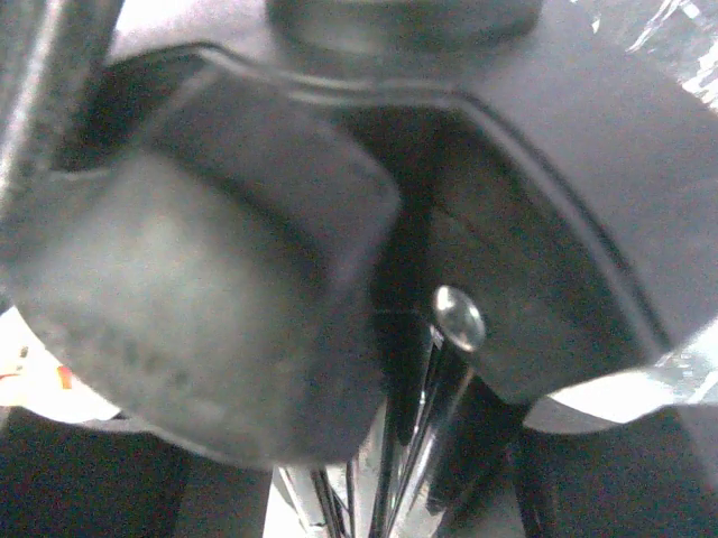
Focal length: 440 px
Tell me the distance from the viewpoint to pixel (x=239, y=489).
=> 0.084 m
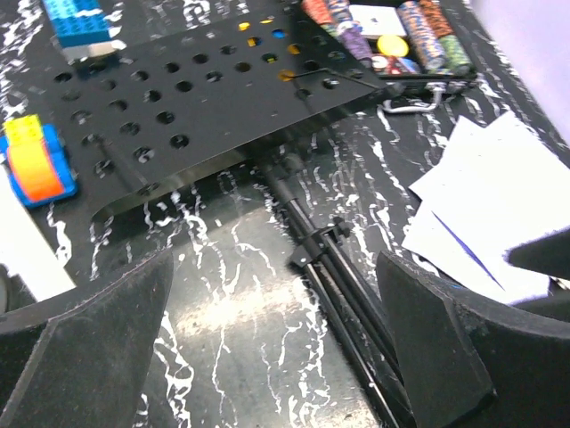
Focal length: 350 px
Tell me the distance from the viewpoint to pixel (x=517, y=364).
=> 0.064 m
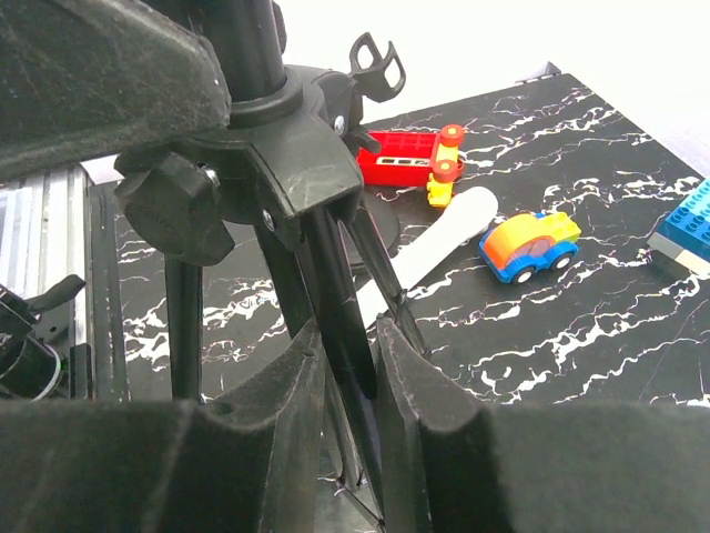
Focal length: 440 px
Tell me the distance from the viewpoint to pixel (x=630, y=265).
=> 0.463 m
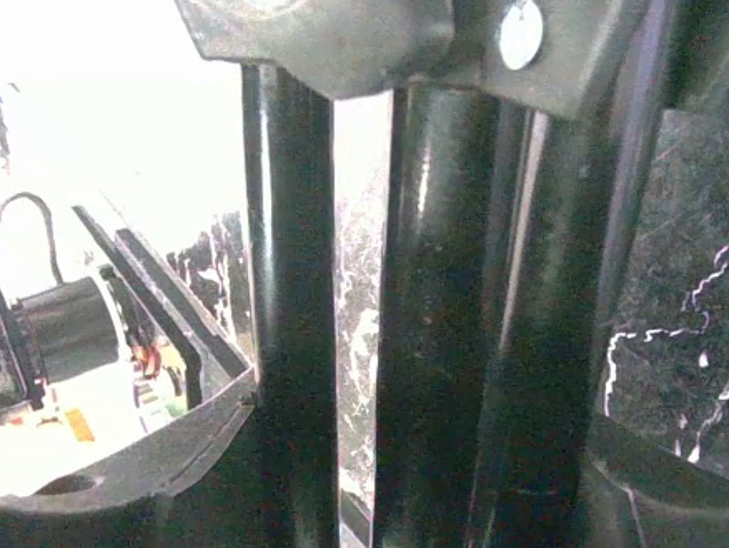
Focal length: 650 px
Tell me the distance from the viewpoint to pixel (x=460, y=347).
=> 0.086 m
